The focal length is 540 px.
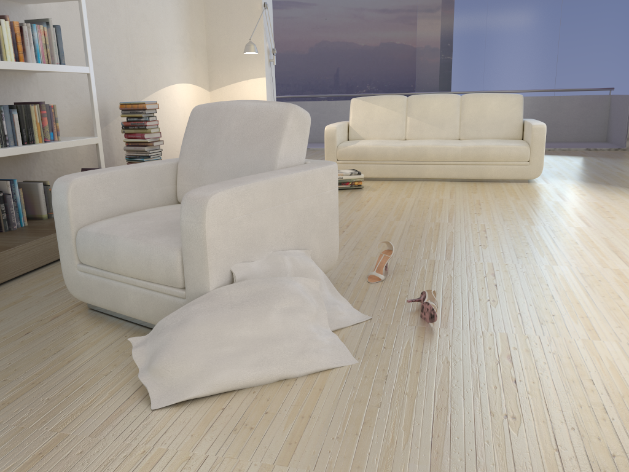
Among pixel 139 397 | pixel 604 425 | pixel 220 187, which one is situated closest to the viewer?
pixel 604 425

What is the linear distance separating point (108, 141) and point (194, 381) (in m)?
3.52

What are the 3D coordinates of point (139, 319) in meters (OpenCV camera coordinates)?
(-0.69, 0.33, 2.13)

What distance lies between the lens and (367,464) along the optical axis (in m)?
1.33

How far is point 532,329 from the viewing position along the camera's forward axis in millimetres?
2058

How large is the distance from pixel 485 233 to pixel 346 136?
3.01 m

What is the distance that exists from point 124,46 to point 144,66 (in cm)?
34

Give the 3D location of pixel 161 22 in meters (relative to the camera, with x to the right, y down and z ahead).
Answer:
(-1.51, -2.10, 5.36)

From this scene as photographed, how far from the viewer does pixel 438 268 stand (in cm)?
280

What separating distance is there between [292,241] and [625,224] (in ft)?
8.37

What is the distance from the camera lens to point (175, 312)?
1.81 meters

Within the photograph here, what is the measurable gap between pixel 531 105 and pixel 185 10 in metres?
5.10

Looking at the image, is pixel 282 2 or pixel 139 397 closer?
pixel 139 397

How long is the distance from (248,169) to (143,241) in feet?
1.94

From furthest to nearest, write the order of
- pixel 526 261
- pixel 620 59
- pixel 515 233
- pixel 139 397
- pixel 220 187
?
1. pixel 620 59
2. pixel 515 233
3. pixel 526 261
4. pixel 220 187
5. pixel 139 397

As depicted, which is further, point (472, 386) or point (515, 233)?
point (515, 233)

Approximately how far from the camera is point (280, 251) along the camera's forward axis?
7.02 feet

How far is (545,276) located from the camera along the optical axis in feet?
8.63

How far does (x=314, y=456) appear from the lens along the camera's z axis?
136cm

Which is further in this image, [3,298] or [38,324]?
[3,298]

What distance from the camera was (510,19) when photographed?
25.6 feet

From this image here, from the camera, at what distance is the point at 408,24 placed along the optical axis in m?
14.1

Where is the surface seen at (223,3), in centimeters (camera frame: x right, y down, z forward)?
(-103, -263, 617)
